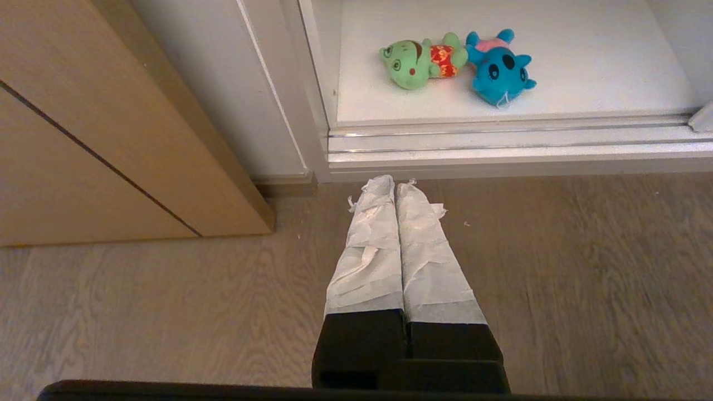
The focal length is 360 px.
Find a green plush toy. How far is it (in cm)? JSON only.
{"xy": [412, 65], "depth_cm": 77.3}
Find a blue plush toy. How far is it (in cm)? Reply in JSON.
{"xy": [501, 81], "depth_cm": 74.5}
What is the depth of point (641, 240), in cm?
73.9
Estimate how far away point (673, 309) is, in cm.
67.8
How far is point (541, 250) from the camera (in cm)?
74.6
